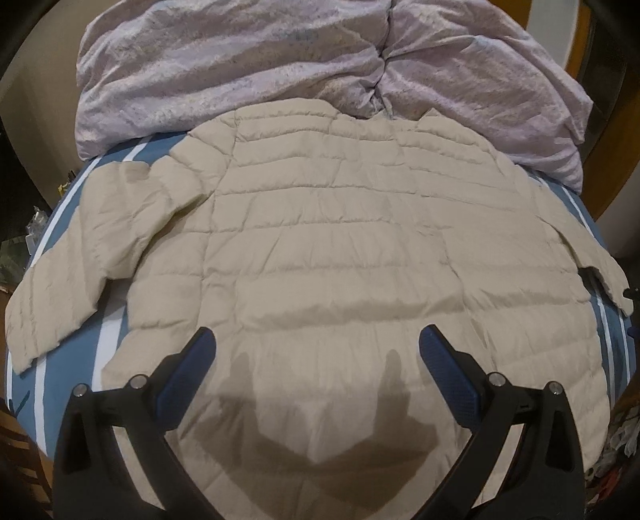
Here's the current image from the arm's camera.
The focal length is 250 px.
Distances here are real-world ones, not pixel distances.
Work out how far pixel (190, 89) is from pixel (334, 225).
About 34.6 centimetres.

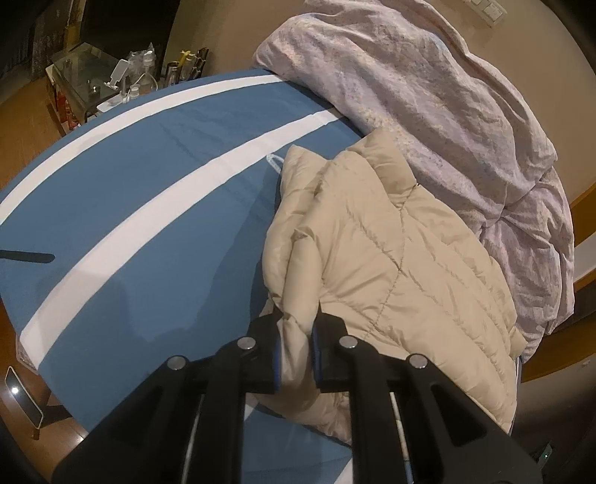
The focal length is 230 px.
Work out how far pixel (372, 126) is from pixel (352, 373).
About 39.4 centimetres.

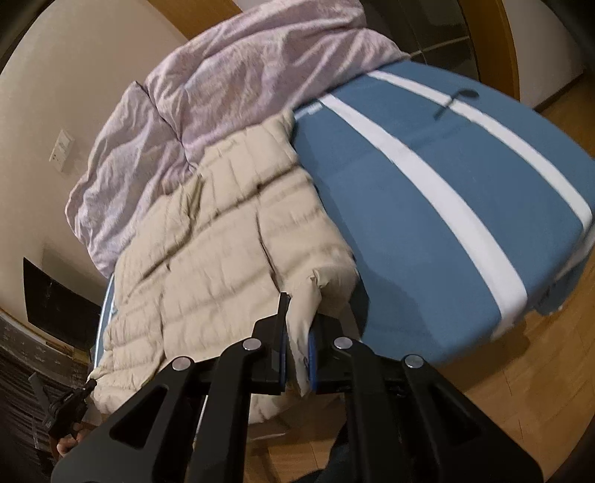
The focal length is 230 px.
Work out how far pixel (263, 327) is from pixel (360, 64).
About 53.2 centimetres.

